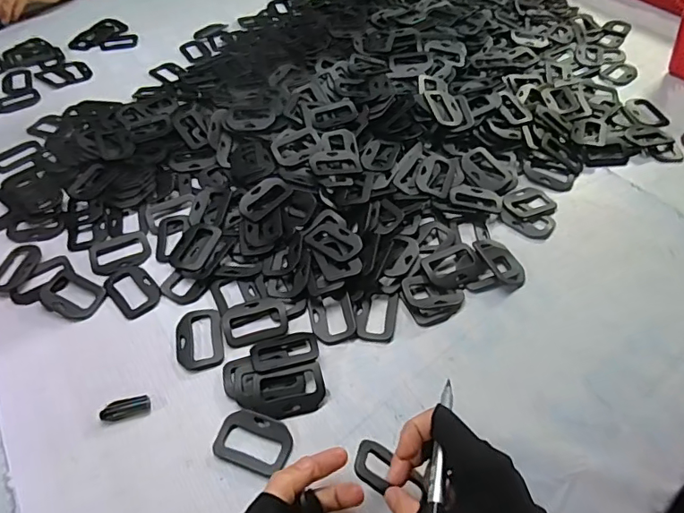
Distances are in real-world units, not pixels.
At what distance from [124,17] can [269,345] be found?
2.429 feet

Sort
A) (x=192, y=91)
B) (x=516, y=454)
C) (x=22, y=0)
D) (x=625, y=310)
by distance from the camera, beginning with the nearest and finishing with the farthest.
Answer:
(x=516, y=454)
(x=625, y=310)
(x=192, y=91)
(x=22, y=0)

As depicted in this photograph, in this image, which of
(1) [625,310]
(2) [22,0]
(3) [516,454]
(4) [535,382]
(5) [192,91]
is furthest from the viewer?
(2) [22,0]

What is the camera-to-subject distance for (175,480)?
15.80 inches

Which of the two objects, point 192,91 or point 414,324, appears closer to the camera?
point 414,324

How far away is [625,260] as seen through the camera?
53.3cm

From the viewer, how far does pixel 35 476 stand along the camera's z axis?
0.402 m

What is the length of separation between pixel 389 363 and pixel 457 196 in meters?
0.223

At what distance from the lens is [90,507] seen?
387 millimetres

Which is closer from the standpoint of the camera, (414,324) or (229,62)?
(414,324)

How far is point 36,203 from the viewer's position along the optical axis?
58.6 cm

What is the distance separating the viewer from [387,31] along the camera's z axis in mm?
755

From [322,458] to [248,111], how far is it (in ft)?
1.438

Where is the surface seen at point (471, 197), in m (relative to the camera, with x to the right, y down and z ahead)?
(0.151, -0.070, 0.580)

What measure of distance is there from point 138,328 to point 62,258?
0.131 m

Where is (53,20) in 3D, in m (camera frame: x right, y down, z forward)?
(-0.521, -0.427, 0.879)

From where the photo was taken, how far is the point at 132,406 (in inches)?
17.12

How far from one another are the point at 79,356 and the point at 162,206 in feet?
0.642

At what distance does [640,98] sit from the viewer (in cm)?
71.9

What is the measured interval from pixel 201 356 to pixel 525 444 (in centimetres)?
28.9

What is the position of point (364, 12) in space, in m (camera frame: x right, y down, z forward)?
(0.039, -0.416, 0.826)

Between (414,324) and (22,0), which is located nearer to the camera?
(414,324)

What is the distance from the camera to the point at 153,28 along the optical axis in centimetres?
87.0
